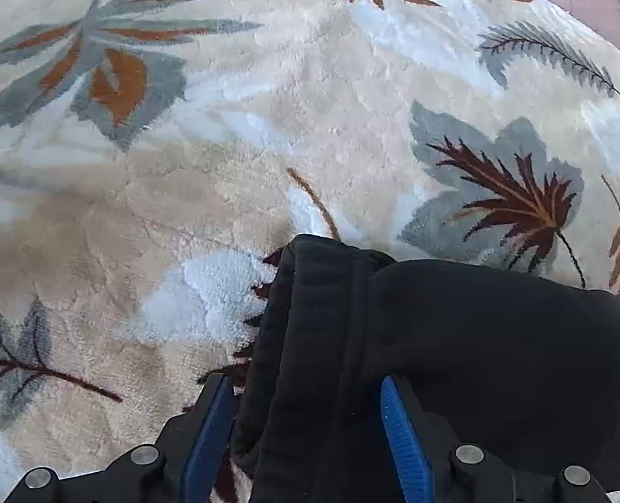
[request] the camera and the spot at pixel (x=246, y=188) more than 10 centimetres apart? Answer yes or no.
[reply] Yes.
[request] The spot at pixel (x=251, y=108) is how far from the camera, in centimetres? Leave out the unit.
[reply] 16.9
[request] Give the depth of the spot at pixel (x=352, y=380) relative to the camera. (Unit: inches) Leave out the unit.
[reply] 4.7
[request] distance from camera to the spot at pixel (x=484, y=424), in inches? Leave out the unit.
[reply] 4.7
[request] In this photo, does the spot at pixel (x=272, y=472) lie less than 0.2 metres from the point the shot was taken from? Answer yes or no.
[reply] Yes.
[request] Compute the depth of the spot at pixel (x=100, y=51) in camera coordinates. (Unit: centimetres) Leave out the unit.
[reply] 15.9
